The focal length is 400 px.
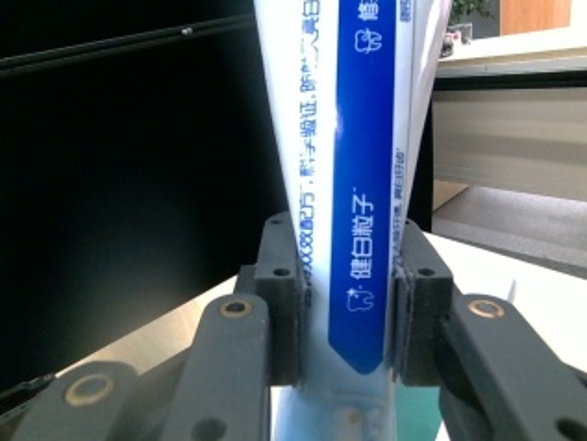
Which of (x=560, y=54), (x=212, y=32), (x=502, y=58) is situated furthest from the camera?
(x=502, y=58)

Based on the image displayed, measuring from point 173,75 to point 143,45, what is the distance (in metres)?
0.08

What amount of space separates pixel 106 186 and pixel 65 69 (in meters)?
0.24

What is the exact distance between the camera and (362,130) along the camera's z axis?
7.5cm

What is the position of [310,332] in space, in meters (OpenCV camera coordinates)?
(0.004, 0.024, 0.085)

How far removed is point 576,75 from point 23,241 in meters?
1.21

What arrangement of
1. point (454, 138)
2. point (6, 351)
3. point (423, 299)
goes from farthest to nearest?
1. point (454, 138)
2. point (6, 351)
3. point (423, 299)

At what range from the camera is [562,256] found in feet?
4.45

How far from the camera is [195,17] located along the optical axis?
0.96 meters

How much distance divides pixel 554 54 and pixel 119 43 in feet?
3.52

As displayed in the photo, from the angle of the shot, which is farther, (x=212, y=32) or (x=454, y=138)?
(x=454, y=138)

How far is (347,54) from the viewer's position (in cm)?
7.2

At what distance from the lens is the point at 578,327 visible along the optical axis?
36.2cm

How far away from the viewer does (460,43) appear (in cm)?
171.7

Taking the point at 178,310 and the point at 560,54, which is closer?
the point at 178,310

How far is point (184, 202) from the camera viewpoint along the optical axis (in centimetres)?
97.5

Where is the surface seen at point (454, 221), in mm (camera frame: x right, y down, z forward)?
(699, 4, 1729)

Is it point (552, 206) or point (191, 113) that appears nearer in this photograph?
point (191, 113)

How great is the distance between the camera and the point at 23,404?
0.957 feet

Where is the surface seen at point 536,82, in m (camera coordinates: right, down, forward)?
(0.566, -0.322, 0.921)

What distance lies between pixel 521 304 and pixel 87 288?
845mm

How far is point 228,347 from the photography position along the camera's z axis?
6.1 centimetres

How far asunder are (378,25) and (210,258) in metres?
1.00
